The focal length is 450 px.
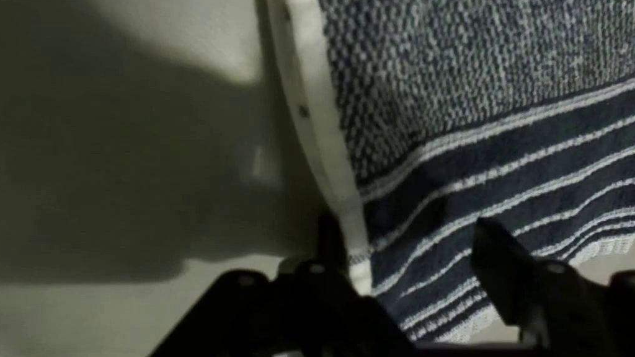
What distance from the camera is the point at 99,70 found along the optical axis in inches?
4.29

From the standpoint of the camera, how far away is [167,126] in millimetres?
122

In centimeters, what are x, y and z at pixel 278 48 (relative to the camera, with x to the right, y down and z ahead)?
(-1.0, -3.4, 12.1)

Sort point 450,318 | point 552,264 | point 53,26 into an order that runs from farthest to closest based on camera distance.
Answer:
point 450,318 → point 552,264 → point 53,26

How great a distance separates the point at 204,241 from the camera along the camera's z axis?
0.144 metres

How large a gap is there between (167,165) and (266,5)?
0.167 ft

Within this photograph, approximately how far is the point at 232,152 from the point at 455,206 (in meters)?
0.094

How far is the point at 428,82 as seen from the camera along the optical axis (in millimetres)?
144

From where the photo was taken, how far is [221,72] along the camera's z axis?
12.2cm

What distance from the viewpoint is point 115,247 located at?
13.0 cm

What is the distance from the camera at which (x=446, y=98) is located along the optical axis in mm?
152

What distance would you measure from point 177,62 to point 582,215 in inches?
8.63

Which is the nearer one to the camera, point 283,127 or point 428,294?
point 283,127

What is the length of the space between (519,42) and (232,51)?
3.96 inches

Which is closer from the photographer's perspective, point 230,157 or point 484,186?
point 230,157

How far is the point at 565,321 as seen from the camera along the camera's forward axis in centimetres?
9.2

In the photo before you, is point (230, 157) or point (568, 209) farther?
point (568, 209)

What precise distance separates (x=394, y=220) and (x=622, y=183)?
16.3 centimetres

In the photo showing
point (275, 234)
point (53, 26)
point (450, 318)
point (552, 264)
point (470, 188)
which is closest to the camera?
point (53, 26)

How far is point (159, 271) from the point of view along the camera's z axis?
14.1 cm

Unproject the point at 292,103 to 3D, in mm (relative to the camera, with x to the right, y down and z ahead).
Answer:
(-7, -21, 129)

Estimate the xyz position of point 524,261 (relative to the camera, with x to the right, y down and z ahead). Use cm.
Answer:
(6.0, 2.4, 13.0)

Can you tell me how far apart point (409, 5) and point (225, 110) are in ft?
0.195
